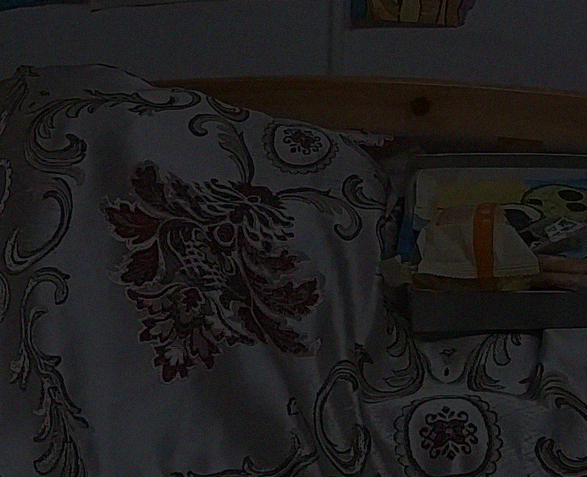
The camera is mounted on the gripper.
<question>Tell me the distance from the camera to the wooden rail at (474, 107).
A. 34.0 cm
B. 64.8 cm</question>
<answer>B</answer>
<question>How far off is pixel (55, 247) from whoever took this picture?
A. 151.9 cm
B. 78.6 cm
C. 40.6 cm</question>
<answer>C</answer>
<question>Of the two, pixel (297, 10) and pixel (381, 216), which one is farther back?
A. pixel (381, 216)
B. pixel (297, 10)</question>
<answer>B</answer>
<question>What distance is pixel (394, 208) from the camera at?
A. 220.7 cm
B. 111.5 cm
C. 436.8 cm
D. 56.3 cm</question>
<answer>D</answer>
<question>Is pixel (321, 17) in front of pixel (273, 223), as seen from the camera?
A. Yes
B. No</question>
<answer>B</answer>
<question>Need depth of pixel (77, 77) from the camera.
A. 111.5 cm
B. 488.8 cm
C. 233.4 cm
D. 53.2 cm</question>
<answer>D</answer>
